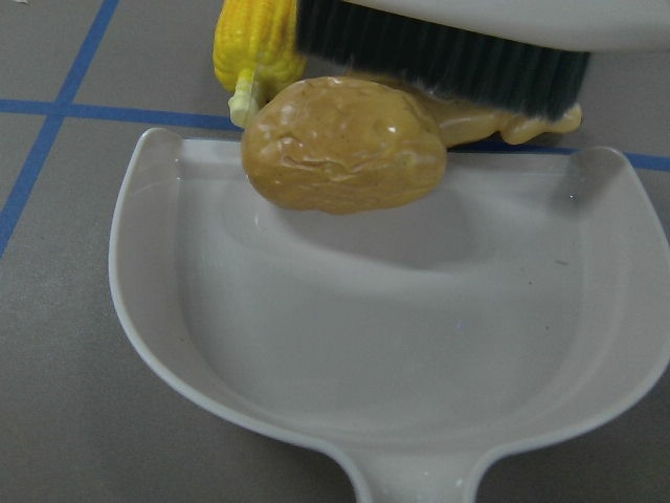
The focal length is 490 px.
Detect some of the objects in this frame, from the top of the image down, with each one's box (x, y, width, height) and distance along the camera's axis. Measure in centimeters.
yellow toy corn: [213, 0, 93, 128]; 24.2 cm
brown toy potato: [242, 76, 204, 138]; 19.7 cm

